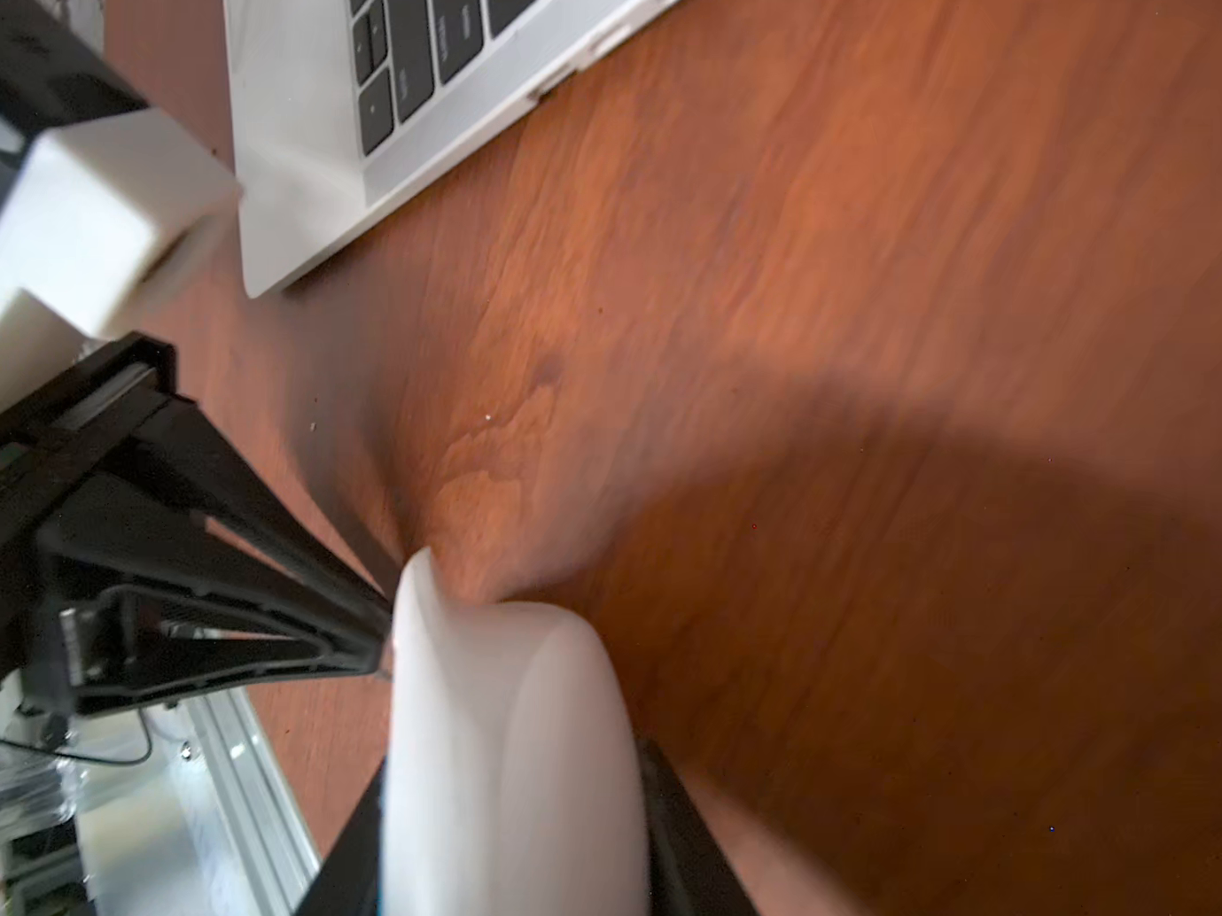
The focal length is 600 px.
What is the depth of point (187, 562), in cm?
13.6
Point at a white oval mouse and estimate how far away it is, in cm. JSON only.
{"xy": [490, 872], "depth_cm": 5.6}
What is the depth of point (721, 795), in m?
0.106
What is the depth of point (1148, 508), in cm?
6.6
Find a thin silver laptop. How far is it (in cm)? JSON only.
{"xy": [408, 30], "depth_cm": 15.6}
